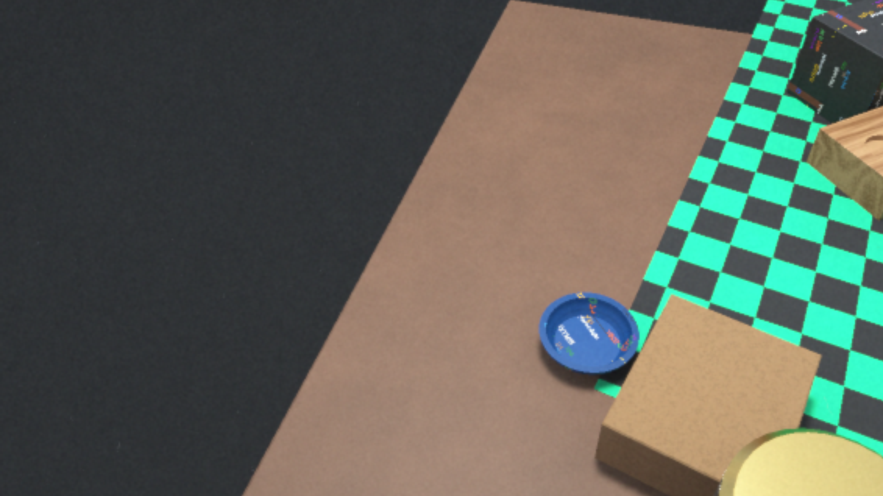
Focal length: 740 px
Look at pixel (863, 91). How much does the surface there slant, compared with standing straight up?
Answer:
0 deg
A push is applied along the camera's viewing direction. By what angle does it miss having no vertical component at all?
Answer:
46 deg
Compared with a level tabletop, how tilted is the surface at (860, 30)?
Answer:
0 deg
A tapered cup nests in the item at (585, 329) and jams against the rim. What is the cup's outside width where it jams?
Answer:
4.8 centimeters
